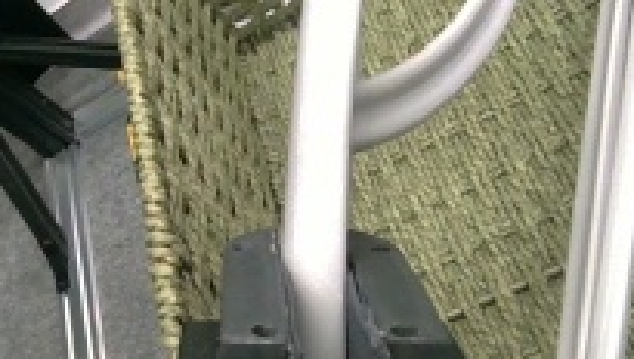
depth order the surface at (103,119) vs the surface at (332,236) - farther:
surface at (103,119)
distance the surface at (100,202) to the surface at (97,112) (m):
0.23
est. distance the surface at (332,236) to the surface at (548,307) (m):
0.17
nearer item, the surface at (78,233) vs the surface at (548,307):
surface at (548,307)
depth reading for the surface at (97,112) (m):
1.41
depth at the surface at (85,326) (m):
1.15
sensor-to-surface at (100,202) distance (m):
1.28
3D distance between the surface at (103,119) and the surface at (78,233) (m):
0.26
